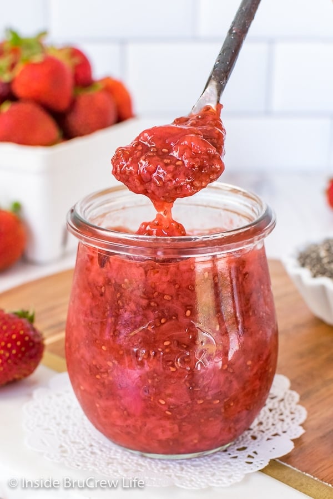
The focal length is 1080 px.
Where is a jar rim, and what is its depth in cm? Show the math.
Location: (170, 243)
Edges: (69, 229), (273, 224)
Apparent size = √((273 − 69)² + (229 − 224)²) = 204 px
Actual size ≈ 6.8 cm
Depth = focal length × actual size ÷ apparent size = 1080 × 6.8 ÷ 204 = 36.0 cm
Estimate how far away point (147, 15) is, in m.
0.750
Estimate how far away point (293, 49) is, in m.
0.752
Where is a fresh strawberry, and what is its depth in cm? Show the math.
Location: (44, 82)
Edges: (16, 70), (71, 93)
Apparent size = √((71 − 16)² + (93 − 70)²) = 60 px
Actual size ≈ 3.3 cm
Depth = focal length × actual size ÷ apparent size = 1080 × 3.3 ÷ 60 = 59.4 cm
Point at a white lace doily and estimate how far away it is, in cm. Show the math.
Location: (197, 472)
Edges: (28, 437), (292, 446)
Apparent size = √((292 − 28)² + (446 − 437)²) = 264 px
Actual size ≈ 9.3 cm
Depth = focal length × actual size ÷ apparent size = 1080 × 9.3 ÷ 264 = 38.0 cm
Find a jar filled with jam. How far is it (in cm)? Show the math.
Location: (172, 320)
Edges: (170, 457), (178, 200)
Apparent size = √((178 − 170)² + (457 − 200)²) = 257 px
Actual size ≈ 8.6 cm
Depth = focal length × actual size ÷ apparent size = 1080 × 8.6 ÷ 257 = 36.1 cm
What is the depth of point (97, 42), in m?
0.764
